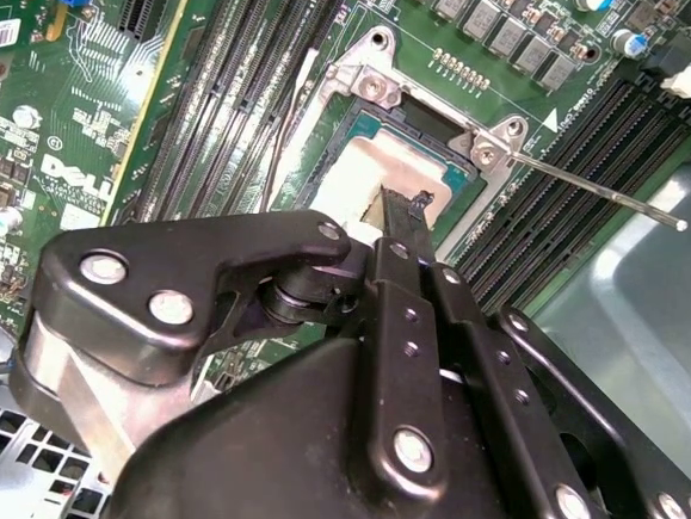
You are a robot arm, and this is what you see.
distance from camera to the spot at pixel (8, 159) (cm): 17.2
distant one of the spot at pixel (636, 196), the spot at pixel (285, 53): spot at pixel (636, 196)
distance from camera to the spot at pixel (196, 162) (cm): 16.9
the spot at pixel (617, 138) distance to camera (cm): 16.2
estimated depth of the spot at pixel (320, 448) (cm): 6.5
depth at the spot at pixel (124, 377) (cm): 6.9
